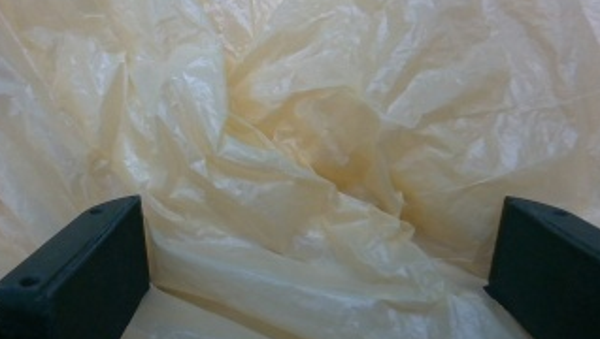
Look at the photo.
Question: Do you have the bag in sight? Yes or no?
Answer: yes

